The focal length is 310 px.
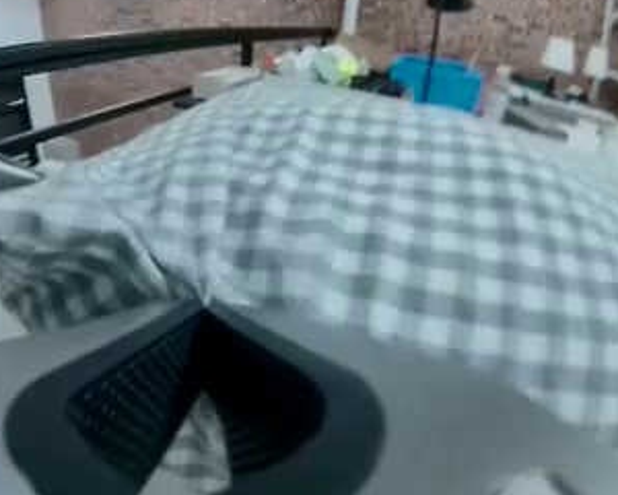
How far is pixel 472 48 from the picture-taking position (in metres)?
2.209

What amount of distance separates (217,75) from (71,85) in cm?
549.8

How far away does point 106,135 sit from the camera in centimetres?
421.5

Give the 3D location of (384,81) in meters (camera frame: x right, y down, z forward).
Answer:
(0.211, -0.400, 0.737)

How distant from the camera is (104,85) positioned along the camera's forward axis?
12.056 ft

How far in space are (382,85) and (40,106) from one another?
6875 millimetres

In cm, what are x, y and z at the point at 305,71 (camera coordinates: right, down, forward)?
(1.3, -44.4, 72.9)

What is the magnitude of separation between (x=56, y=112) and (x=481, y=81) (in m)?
7.022

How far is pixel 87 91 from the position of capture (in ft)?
12.686

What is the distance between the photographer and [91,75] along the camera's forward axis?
11.958 ft

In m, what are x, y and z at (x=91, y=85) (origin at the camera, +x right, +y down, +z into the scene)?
(-3.502, -2.560, 3.764)

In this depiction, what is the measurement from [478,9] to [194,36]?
2.394 m

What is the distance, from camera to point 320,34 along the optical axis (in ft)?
7.096

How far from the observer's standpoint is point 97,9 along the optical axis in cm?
291.0

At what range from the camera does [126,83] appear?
350.1cm

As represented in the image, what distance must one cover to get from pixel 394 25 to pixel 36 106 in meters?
6.493

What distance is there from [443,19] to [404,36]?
0.352 meters

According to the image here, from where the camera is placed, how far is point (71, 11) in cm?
304.9
